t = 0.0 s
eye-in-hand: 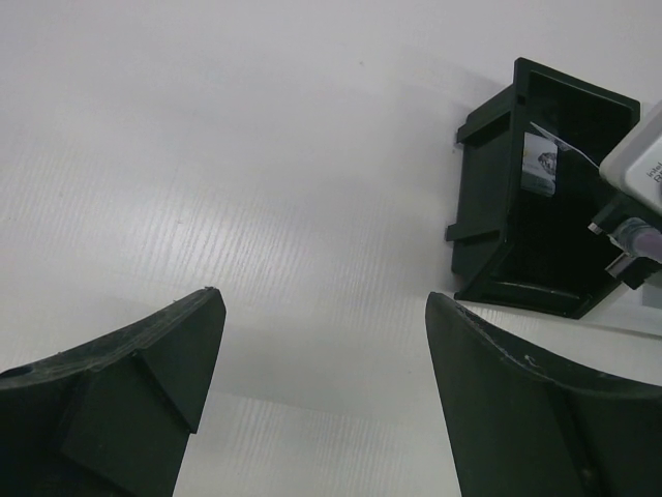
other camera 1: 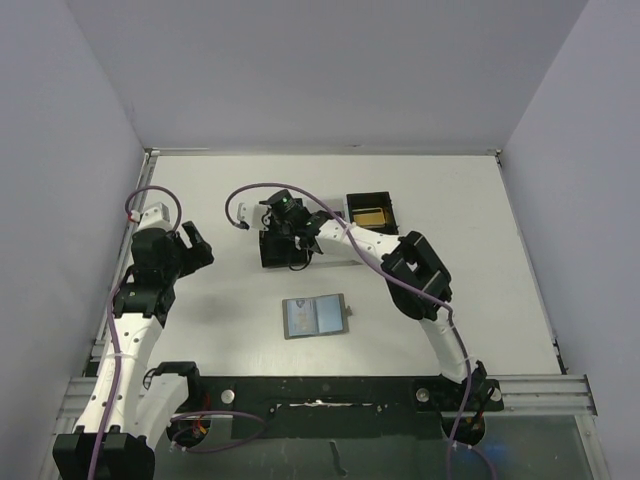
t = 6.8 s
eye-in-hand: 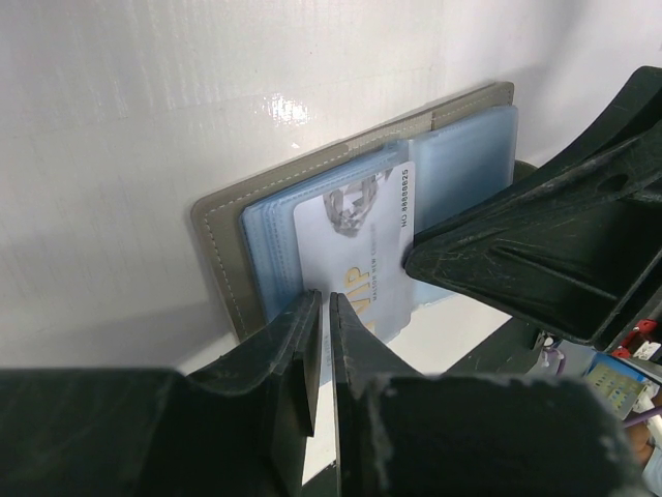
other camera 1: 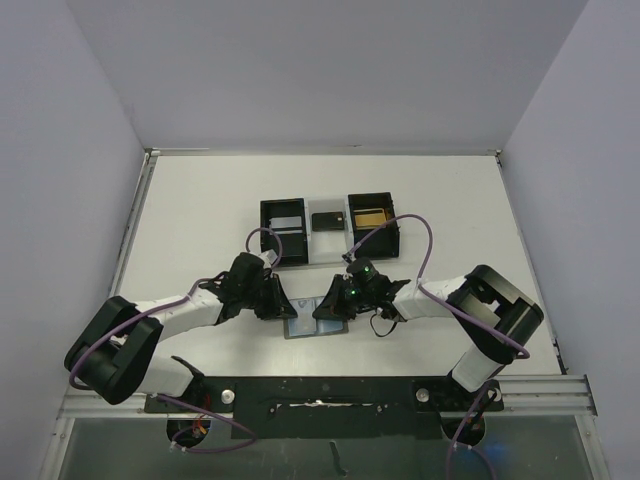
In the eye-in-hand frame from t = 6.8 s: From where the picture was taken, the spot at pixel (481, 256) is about 16.9 cm away.
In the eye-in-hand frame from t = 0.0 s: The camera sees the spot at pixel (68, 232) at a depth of 26.8 cm.
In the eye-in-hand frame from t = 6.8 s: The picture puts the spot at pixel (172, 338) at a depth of 13.2 cm.
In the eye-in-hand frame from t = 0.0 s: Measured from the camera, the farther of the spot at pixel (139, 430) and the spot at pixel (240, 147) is the spot at pixel (240, 147).
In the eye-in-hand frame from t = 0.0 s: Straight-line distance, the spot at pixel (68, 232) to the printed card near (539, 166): 39.0 cm.
